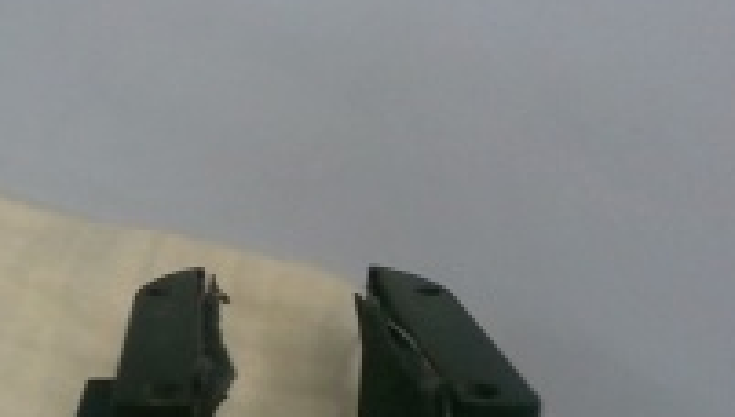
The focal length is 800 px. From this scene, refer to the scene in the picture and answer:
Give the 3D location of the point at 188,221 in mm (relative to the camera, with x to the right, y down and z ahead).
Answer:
(-34, 2, 147)

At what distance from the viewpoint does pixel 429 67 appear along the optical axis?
17.1cm

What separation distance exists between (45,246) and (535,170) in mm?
92

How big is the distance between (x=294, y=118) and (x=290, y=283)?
3.9 centimetres

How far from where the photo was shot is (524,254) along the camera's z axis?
0.481 ft

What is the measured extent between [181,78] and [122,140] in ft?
0.07

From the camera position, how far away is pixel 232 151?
15.7cm

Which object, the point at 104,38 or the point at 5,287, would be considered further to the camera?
the point at 104,38

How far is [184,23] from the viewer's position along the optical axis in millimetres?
177

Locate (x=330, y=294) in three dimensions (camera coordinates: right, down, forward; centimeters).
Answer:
(-0.7, 1.5, 13.8)

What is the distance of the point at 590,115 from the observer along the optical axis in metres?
0.17

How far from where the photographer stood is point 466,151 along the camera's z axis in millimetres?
159

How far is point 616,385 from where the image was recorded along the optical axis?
133mm

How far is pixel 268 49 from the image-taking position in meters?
0.17

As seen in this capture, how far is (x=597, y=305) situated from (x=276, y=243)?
0.183 feet

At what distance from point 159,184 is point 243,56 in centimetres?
3.6

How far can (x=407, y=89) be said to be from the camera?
6.59 inches

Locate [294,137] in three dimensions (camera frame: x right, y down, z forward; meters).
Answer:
(-0.015, -0.014, 0.160)
